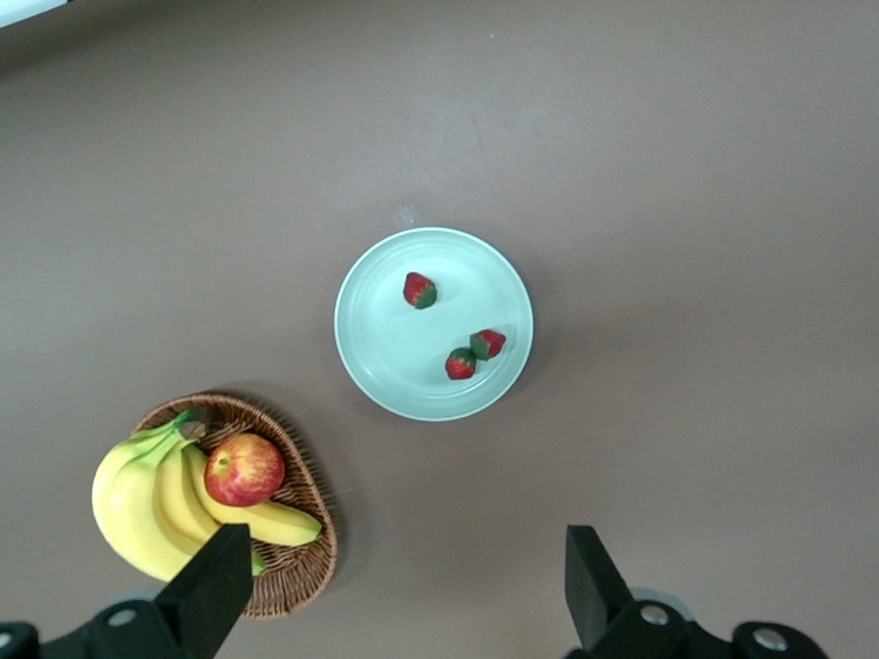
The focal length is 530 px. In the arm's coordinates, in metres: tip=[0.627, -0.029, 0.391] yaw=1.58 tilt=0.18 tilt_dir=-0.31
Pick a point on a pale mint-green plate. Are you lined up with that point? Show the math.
Pale mint-green plate: pixel (394, 343)
Going straight down, the gripper lands at: (455, 298)
Error right in the picture ≈ -0.063 m
Error up in the picture ≈ -0.047 m
Picture right, in the arm's axes = (cos(yaw), sin(yaw)) = (cos(1.58), sin(1.58)) = (-0.009, 1.000)
Picture up, in the arm's axes = (-sin(yaw), cos(yaw)) = (-1.000, -0.009)
Move = error right × picture right + error up × picture up = -0.063 × (-0.009, 1.000) + (-0.047) × (-1.000, -0.009) = (0.048, -0.063) m
Goal = tip + move = (0.627, -0.029) + (0.048, -0.063) = (0.675, -0.092) m
Distance to move = √(0.048² + (-0.063)²) = 0.079 m
Lined up (within 0.02 m)? 0.079 ≥ 0.02, so no
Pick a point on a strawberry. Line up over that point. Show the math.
Strawberry: pixel (462, 360)
Going straight down, the gripper lands at: (455, 298)
Error right in the picture ≈ 0.007 m
Error up in the picture ≈ -0.057 m
Picture right, in the arm's axes = (cos(yaw), sin(yaw)) = (cos(1.58), sin(1.58)) = (-0.009, 1.000)
Picture up, in the arm's axes = (-sin(yaw), cos(yaw)) = (-1.000, -0.009)
Move = error right × picture right + error up × picture up = 0.007 × (-0.009, 1.000) + (-0.057) × (-1.000, -0.009) = (0.057, 0.008) m
Goal = tip + move = (0.627, -0.029) + (0.057, 0.008) = (0.684, -0.021) m
Distance to move = √(0.057² + 0.008²) = 0.058 m
Lined up before moving (within 0.02 m)? 0.058 ≥ 0.02, so no
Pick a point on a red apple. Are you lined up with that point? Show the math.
Red apple: pixel (245, 467)
Going straight down, the gripper lands at: (455, 298)
Error right in the picture ≈ -0.208 m
Error up in the picture ≈ -0.156 m
Picture right, in the arm's axes = (cos(yaw), sin(yaw)) = (cos(1.58), sin(1.58)) = (-0.009, 1.000)
Picture up, in the arm's axes = (-sin(yaw), cos(yaw)) = (-1.000, -0.009)
Move = error right × picture right + error up × picture up = -0.208 × (-0.009, 1.000) + (-0.156) × (-1.000, -0.009) = (0.158, -0.207) m
Goal = tip + move = (0.627, -0.029) + (0.158, -0.207) = (0.785, -0.236) m
Distance to move = √(0.158² + (-0.207)²) = 0.260 m
Lined up (within 0.02 m)? 0.260 ≥ 0.02, so no
